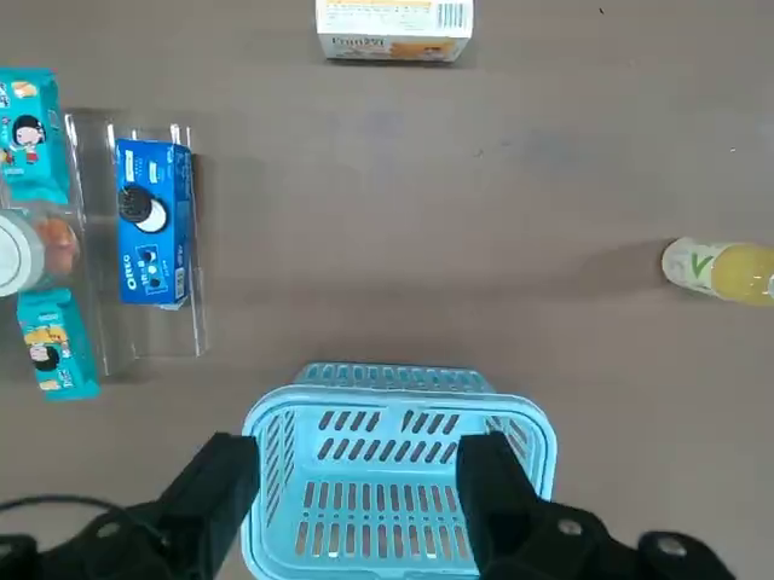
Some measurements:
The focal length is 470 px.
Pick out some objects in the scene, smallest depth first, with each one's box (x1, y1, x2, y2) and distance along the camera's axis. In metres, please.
clear jar with white lid: [0, 204, 81, 296], 0.428 m
teal snack package: [0, 68, 70, 204], 0.444 m
white and orange box: [316, 0, 474, 62], 0.464 m
teal snack package: [17, 288, 100, 401], 0.475 m
yellow drink bottle: [662, 238, 774, 306], 0.487 m
blue Oreo box: [115, 139, 192, 307], 0.491 m
clear plastic tray: [64, 109, 208, 377], 0.609 m
light blue plastic basket: [242, 364, 556, 580], 0.666 m

